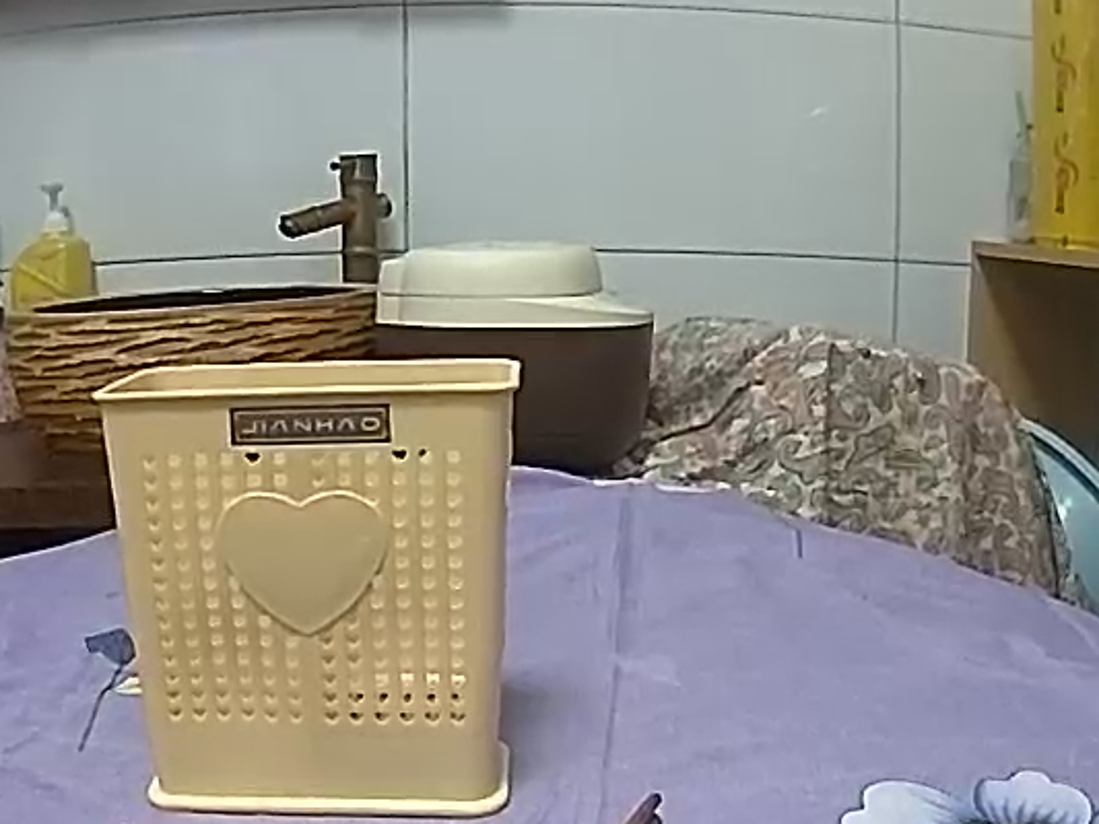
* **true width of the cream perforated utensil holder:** 0.131 metres
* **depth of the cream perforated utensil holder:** 0.417 metres
